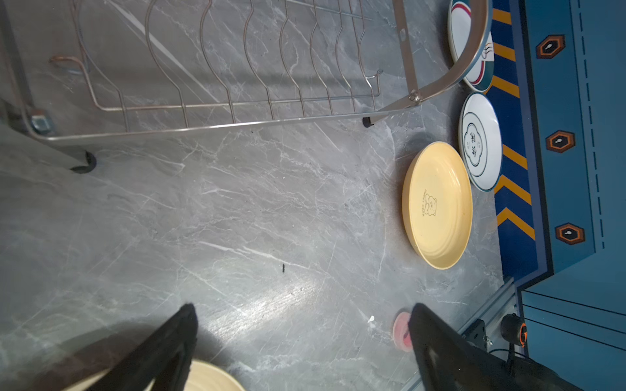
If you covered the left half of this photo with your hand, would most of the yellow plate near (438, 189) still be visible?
Yes
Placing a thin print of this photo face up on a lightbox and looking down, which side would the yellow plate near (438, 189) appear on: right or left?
Right
